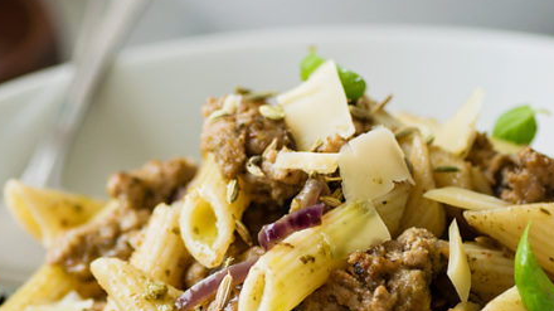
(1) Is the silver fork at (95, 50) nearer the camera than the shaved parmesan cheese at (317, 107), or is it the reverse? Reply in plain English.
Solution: When the silver fork at (95, 50) and the shaved parmesan cheese at (317, 107) are compared by distance to the camera, the closer is the shaved parmesan cheese.
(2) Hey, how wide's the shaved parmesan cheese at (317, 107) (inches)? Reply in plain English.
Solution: For the shaved parmesan cheese at (317, 107), the width is 0.7 inches.
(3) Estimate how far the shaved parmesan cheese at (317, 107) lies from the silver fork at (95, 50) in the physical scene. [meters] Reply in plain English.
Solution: The 3D distance between the silver fork at (95, 50) and the shaved parmesan cheese at (317, 107) comes to 0.119 meters.
